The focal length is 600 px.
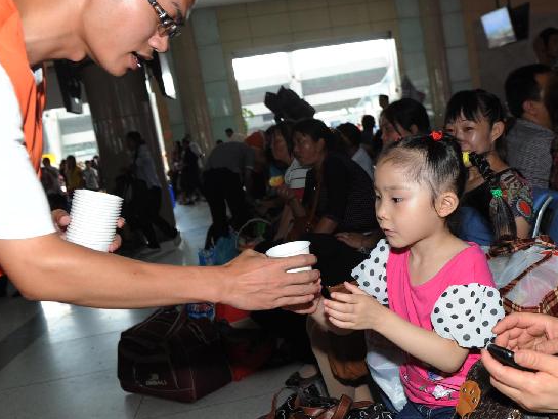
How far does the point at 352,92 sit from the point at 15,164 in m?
17.4

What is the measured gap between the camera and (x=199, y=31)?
52.3ft

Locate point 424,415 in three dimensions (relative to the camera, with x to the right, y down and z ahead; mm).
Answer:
(454, 643, 1832)

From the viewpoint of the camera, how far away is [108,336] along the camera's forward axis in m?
5.31

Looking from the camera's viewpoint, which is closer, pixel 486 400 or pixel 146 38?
pixel 486 400

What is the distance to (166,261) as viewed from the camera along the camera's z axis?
8333mm

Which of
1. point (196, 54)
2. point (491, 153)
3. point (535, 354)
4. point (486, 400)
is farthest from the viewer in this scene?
point (196, 54)

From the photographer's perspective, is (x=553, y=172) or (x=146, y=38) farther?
(x=553, y=172)

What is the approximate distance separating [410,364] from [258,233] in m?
3.43

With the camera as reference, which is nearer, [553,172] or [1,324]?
[553,172]

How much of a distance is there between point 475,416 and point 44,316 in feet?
20.1

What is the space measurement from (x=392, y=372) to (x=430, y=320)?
406 mm

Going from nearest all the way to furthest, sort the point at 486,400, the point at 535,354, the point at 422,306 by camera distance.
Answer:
the point at 535,354 → the point at 486,400 → the point at 422,306

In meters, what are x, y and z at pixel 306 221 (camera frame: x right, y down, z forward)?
(0.20, 0.09, 4.34)

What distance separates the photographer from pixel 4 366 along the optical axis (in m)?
5.05

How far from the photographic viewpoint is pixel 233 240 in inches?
199

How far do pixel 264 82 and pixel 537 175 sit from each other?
14048 mm

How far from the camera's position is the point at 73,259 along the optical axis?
130 cm

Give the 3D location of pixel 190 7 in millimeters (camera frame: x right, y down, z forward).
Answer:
(-236, -549, 1677)

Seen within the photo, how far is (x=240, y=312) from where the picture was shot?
12.9 feet

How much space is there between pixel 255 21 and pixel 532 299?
15.5 metres

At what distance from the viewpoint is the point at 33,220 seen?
1243 mm

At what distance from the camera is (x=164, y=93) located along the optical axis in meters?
8.37
